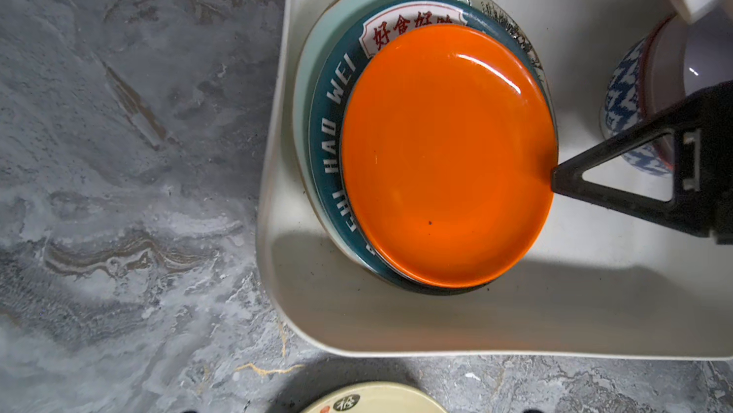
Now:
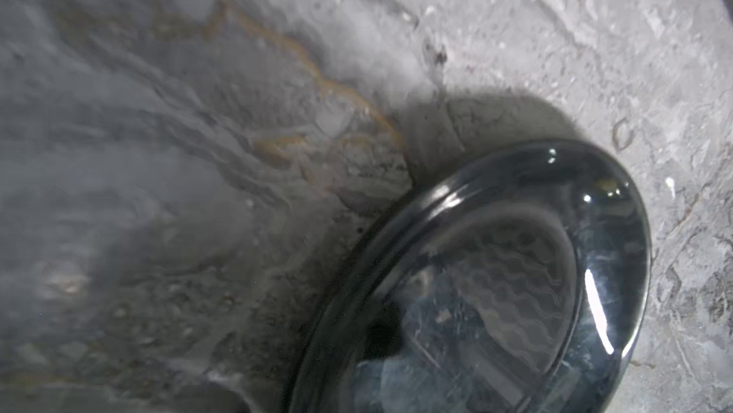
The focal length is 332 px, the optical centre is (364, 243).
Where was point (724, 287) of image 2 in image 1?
[581, 402]
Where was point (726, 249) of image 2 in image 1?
[561, 380]
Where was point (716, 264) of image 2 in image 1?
[558, 393]
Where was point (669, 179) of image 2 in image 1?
[467, 374]
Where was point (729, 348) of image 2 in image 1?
out of view
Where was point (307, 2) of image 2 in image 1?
out of view
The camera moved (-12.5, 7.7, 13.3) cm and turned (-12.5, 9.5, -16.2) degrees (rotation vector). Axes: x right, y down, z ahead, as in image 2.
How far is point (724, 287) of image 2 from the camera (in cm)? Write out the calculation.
In image 1: (581, 402)
Lens distortion: small, but non-square pixels can throw off triangulation
Depth by eye ≈ 21.2 cm
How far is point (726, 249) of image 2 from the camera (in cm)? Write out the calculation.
In image 1: (561, 380)
Lens distortion: small, but non-square pixels can throw off triangulation
Depth by eye ≈ 19.7 cm
